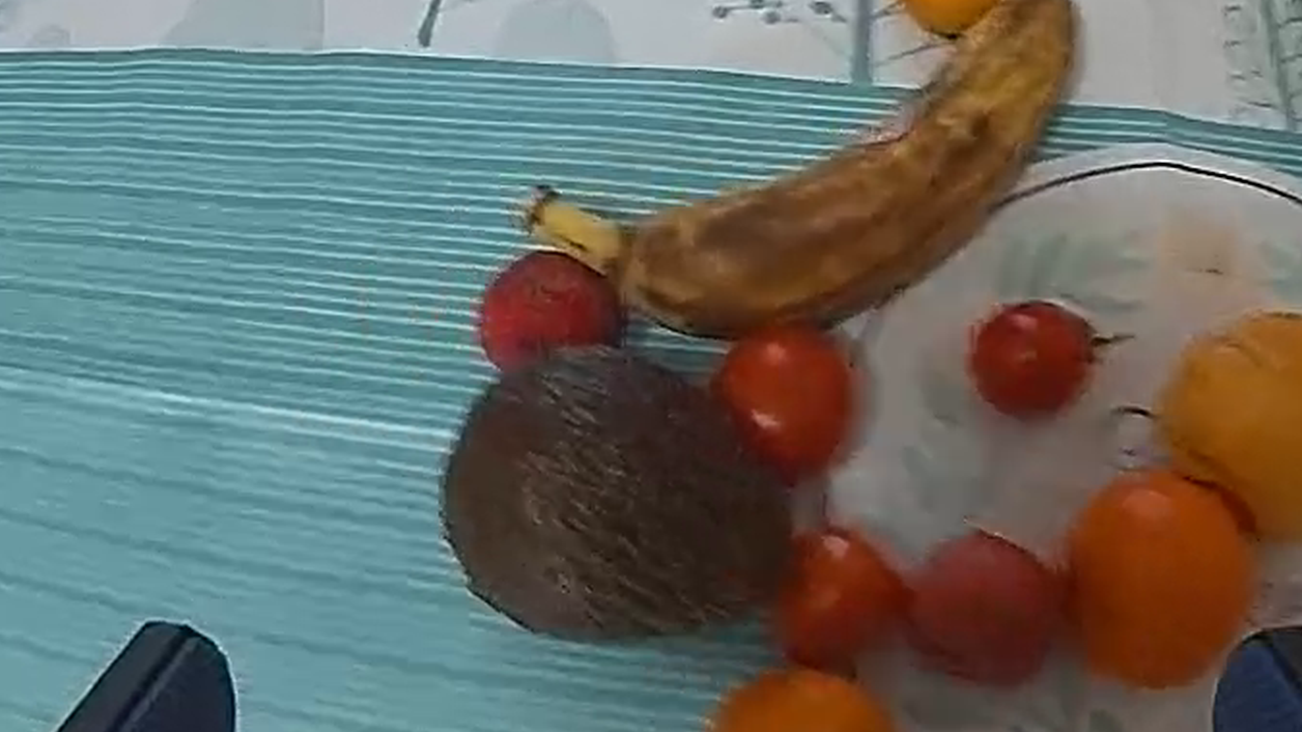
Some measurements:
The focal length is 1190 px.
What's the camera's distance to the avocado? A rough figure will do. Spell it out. two hundred nineteen millimetres
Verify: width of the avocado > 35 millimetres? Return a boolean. true
